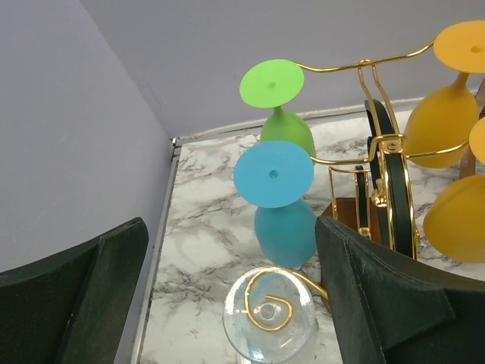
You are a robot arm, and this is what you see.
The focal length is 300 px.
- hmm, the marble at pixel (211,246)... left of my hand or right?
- left
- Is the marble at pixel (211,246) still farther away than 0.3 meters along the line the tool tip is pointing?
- no
